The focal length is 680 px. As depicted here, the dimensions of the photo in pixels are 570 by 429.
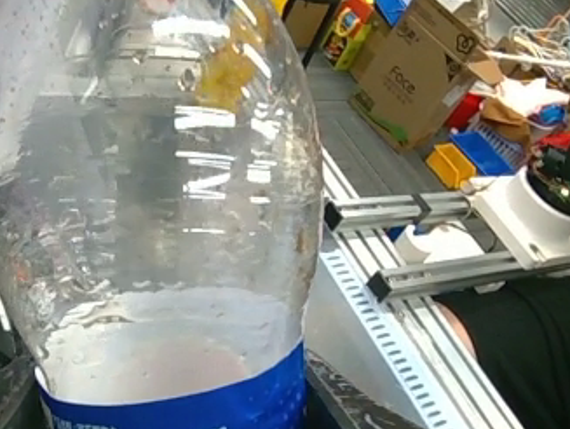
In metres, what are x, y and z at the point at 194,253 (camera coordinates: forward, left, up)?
(0.102, 0.014, -0.006)

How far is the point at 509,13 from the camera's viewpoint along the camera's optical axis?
3904mm

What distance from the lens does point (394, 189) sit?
2.59m

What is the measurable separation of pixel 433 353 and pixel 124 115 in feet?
2.42

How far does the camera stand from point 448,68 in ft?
8.63

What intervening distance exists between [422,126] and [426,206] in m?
1.86

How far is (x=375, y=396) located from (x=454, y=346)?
0.13 metres

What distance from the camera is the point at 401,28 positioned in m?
2.75

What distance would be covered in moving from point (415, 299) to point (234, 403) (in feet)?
2.50

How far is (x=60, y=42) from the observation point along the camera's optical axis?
0.10m

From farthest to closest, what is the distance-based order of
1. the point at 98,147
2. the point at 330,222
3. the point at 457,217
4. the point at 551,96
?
the point at 551,96, the point at 457,217, the point at 330,222, the point at 98,147

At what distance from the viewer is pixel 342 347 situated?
735 mm

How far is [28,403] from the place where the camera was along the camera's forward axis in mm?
102

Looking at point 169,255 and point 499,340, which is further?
point 499,340

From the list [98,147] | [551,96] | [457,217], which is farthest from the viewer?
[551,96]

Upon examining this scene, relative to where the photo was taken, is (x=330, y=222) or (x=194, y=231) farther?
(x=330, y=222)

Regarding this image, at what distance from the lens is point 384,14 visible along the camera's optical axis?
9.447 feet

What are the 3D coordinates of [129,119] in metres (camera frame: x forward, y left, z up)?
(0.098, 0.023, 0.014)

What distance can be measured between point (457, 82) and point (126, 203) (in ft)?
8.72

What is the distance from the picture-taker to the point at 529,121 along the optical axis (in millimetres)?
2838

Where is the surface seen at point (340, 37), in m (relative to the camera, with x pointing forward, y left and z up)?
(3.041, -0.227, 0.752)

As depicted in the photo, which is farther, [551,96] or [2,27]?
[551,96]

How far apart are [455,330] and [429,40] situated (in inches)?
77.92
